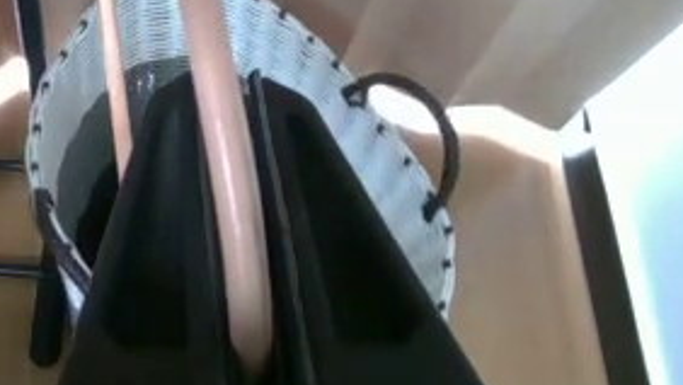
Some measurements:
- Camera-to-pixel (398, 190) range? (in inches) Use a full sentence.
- Pixel (398, 190) appears at a camera distance of 30.3 inches.
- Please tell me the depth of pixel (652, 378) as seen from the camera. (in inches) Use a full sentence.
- The z-distance from the camera to pixel (652, 378) is 46.0 inches.
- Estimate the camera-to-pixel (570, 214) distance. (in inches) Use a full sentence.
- The depth of pixel (570, 214) is 51.6 inches.
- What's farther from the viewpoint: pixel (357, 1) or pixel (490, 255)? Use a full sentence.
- For pixel (357, 1) versus pixel (490, 255), the deeper object is pixel (490, 255).
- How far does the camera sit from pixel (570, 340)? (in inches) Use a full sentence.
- Measured from the camera, pixel (570, 340) is 49.1 inches away.
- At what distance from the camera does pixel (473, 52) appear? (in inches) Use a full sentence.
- The camera is separated from pixel (473, 52) by 46.0 inches.
